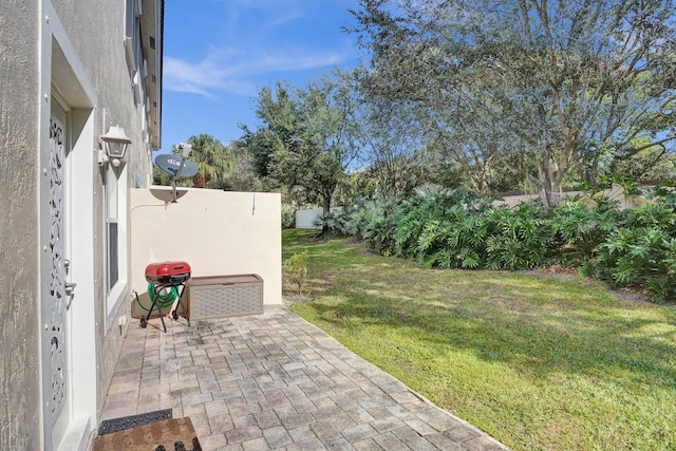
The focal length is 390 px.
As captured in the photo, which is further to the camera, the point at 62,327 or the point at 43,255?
the point at 62,327

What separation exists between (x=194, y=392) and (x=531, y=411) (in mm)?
2958

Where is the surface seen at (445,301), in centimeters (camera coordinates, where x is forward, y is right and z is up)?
(754, 208, -147)

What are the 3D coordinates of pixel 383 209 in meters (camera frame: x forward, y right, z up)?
(16.02, 1.89, 0.65)

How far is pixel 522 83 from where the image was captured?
10.7 meters

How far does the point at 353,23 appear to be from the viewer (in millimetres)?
12023

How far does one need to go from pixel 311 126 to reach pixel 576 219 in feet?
43.6

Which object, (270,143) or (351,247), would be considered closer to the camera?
(351,247)

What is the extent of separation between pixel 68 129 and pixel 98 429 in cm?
223

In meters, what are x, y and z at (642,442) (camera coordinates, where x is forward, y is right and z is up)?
(2.85, 2.23, -1.59)

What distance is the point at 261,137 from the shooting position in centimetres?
2084

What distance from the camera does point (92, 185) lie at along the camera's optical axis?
2906 mm

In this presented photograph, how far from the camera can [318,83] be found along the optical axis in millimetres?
20266

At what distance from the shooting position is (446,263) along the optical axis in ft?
36.7

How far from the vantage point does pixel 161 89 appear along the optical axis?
462 inches

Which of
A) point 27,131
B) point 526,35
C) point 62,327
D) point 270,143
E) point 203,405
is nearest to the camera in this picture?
point 27,131

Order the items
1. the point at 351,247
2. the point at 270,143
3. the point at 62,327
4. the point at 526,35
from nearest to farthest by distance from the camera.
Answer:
the point at 62,327, the point at 526,35, the point at 351,247, the point at 270,143

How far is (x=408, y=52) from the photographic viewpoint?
11445mm

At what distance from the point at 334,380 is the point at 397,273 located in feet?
23.7

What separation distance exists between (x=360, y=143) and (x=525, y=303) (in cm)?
1449

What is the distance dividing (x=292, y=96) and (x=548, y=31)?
13105 mm

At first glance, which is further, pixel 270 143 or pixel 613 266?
pixel 270 143

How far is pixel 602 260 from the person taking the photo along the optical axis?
327 inches
